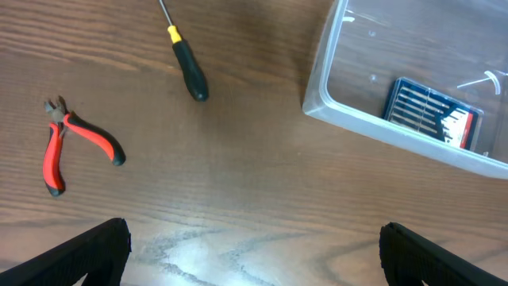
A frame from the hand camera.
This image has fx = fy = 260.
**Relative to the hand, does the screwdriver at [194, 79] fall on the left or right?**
For the screwdriver at [194, 79], it's left.

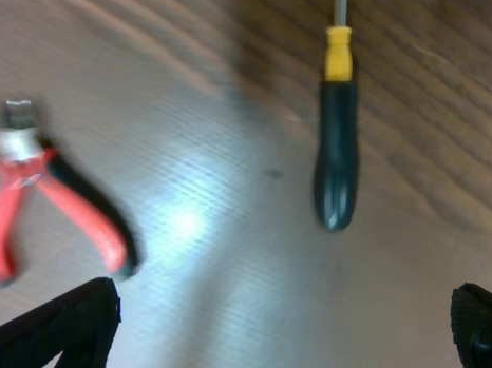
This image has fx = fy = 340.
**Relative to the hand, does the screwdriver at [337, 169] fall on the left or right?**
For the screwdriver at [337, 169], it's right.

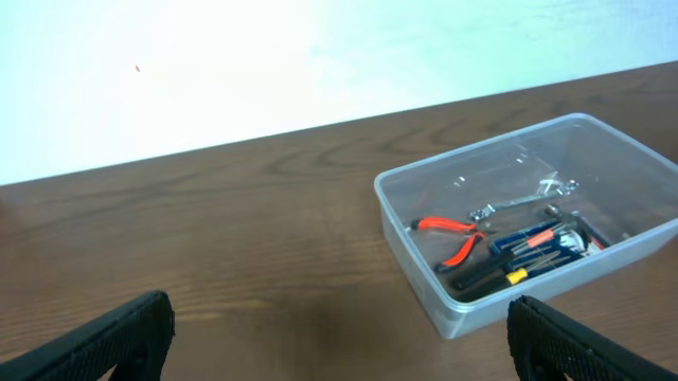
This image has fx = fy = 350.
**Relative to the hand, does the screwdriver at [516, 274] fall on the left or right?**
For the screwdriver at [516, 274], it's right.

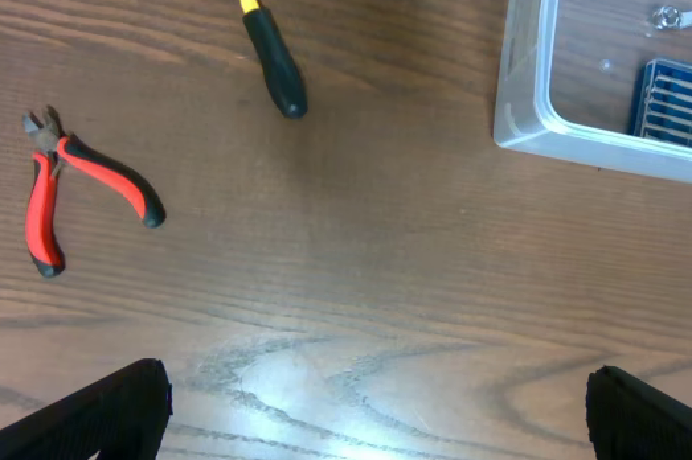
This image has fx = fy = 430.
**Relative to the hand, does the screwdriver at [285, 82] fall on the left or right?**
For the screwdriver at [285, 82], it's left.

